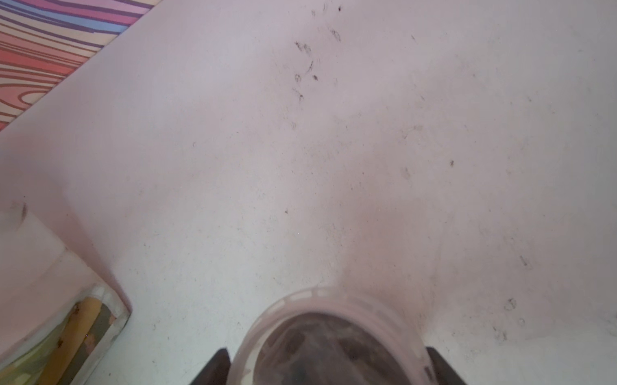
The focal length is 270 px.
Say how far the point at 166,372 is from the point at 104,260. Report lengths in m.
0.115
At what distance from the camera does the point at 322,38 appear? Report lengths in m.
0.218
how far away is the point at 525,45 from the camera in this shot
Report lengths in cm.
15.8
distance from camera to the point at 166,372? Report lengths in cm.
19.5
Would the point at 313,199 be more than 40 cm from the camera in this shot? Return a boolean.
False
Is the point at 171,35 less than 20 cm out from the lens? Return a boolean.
False
